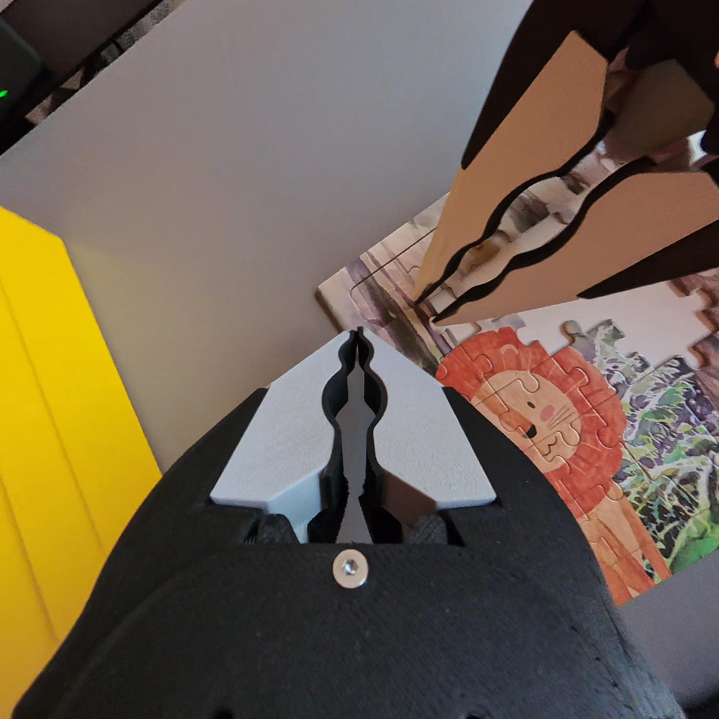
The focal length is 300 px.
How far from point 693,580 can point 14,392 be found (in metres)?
0.320

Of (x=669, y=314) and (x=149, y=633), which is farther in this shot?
(x=669, y=314)

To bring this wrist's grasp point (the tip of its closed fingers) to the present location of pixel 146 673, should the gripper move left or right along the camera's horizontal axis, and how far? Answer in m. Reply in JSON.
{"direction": "left", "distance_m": 0.028}

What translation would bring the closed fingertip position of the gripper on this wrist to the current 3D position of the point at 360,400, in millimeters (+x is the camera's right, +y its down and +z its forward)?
(1, 38, 19)

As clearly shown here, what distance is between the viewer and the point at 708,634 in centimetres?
13.6

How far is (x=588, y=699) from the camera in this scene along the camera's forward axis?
0.038 m

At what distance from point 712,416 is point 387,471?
0.177 m

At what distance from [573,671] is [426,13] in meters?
0.293

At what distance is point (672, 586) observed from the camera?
0.140 m

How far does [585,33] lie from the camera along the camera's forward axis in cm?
8.1

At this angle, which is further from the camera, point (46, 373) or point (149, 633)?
point (46, 373)

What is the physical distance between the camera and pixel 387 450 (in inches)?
2.96

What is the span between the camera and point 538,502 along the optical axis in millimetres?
64

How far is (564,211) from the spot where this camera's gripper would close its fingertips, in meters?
0.129

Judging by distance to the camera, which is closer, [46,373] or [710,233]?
[710,233]

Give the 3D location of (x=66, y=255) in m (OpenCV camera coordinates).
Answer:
(-0.205, -0.073, 0.211)

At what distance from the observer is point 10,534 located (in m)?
0.108

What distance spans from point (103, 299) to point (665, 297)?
0.332 meters

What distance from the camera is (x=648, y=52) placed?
0.078 metres

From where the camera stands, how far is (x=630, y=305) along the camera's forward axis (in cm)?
15.4

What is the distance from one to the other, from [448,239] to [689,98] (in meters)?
0.074

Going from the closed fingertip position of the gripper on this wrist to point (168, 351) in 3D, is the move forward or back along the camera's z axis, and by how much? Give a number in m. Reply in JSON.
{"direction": "forward", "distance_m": 0.041}

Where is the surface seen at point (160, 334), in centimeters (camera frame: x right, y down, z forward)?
(-12.9, -1.6, 19.5)

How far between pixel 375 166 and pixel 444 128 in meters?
0.045

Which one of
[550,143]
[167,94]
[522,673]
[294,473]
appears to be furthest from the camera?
[167,94]

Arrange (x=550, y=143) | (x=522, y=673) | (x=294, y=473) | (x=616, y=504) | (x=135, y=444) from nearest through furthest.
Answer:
(x=522, y=673) < (x=294, y=473) < (x=550, y=143) < (x=616, y=504) < (x=135, y=444)

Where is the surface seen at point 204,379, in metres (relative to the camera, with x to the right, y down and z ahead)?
(-0.097, 0.012, 0.188)
